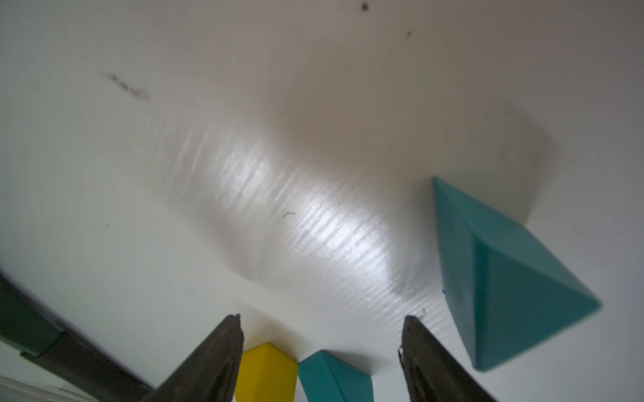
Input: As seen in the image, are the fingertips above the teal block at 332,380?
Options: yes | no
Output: yes
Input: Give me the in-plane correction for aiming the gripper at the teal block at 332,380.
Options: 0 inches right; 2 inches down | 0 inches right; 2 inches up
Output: 0 inches right; 2 inches down
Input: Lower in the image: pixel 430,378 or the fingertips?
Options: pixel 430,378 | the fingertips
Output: pixel 430,378
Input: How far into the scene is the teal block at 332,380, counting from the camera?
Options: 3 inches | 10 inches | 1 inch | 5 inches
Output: 5 inches
